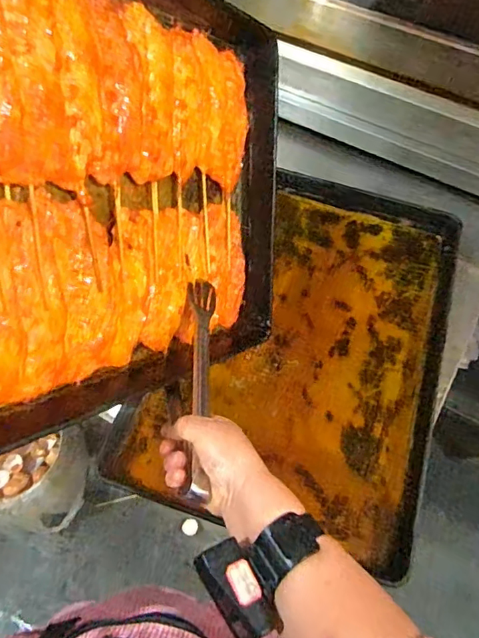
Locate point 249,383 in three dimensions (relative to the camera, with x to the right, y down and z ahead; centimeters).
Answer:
(1.4, 9.6, 74.8)

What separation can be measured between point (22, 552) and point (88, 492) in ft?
0.701

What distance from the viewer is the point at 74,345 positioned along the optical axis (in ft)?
1.550

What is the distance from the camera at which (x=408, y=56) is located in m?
0.954

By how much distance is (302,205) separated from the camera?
91.7 centimetres

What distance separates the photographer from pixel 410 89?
1005mm

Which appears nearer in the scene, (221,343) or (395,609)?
(395,609)

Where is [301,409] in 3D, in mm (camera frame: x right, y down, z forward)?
(91, 132, 735)

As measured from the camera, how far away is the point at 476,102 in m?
0.963

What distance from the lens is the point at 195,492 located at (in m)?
0.449

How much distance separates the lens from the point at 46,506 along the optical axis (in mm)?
1321

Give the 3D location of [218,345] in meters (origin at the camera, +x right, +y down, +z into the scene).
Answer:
(-0.030, 0.038, 0.711)

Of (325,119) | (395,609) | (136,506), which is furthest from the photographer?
(136,506)

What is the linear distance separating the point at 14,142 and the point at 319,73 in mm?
824

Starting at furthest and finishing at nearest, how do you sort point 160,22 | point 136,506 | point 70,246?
1. point 136,506
2. point 160,22
3. point 70,246

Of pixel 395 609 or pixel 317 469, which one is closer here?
pixel 395 609

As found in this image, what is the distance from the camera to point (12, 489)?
1131mm

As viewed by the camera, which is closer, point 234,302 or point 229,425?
point 229,425

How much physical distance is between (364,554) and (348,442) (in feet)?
0.472

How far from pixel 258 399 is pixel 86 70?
47.7 centimetres

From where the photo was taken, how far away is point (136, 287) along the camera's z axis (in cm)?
53.3

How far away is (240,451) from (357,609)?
0.492 ft

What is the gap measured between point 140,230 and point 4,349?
7.35 inches
